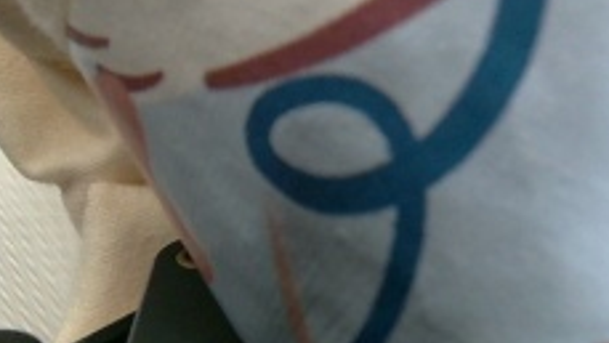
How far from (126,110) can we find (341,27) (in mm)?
28

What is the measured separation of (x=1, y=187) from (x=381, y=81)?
0.18 m

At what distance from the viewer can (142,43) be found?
0.184ft

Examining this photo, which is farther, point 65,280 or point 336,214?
point 65,280

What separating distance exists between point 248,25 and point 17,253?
16.1cm

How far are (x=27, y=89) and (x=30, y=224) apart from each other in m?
0.09

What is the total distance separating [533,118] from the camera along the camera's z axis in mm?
45

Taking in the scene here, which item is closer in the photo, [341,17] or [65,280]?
[341,17]

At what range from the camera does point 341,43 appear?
0.154 feet

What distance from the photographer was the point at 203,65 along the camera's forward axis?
5.4 centimetres

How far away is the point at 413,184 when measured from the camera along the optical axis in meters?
0.05

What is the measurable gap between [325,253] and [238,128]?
0.048 ft

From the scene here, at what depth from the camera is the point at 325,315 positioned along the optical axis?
0.06 meters

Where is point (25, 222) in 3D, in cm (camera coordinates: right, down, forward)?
(-8.8, 1.6, 18.6)

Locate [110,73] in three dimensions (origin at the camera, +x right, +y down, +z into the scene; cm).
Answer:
(-2.0, -1.0, 6.1)

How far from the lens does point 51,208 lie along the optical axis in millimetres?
190

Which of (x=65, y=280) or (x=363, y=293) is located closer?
(x=363, y=293)

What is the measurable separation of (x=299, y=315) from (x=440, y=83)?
30 mm

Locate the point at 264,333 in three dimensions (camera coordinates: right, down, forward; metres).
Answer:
(-0.004, 0.019, 0.067)

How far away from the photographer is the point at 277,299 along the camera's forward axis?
0.06 metres

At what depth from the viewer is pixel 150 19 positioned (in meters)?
0.05
